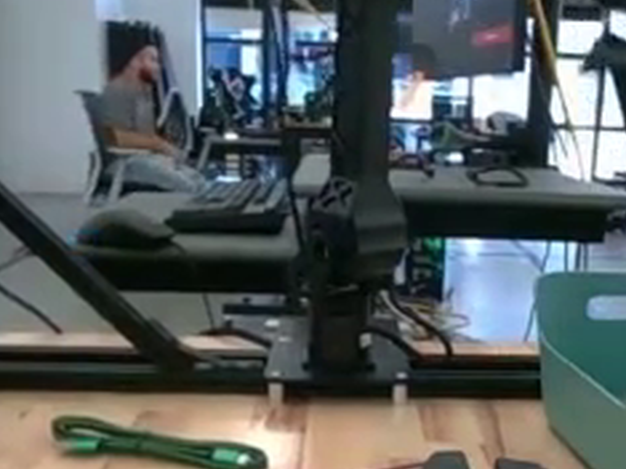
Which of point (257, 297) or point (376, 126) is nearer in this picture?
point (376, 126)

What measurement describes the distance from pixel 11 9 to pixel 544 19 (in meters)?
5.74

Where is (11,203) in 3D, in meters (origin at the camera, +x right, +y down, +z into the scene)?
(-0.241, -0.022, 0.738)

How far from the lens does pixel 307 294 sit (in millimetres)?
757

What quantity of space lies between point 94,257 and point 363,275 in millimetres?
466

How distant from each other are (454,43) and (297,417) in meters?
0.74

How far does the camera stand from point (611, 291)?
0.72m

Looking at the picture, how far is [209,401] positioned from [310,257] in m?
0.15

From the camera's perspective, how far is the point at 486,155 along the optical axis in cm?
141.9

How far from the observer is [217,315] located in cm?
105.6

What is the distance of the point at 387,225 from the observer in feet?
2.40

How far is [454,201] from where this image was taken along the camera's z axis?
1074 millimetres

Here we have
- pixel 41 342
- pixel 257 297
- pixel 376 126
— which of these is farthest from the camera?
pixel 257 297

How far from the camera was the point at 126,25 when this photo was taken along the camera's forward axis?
612.5cm

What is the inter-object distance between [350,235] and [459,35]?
62.4cm

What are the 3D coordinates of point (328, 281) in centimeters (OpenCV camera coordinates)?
(1.6, 4.1, 74.7)

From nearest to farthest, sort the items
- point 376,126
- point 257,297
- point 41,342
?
1. point 376,126
2. point 41,342
3. point 257,297

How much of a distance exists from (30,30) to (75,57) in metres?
0.35

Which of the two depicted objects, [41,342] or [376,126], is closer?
[376,126]

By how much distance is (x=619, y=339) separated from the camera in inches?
28.30

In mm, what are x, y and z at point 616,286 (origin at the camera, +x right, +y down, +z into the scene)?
(261, 44, 719)

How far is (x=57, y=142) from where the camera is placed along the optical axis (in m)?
6.30
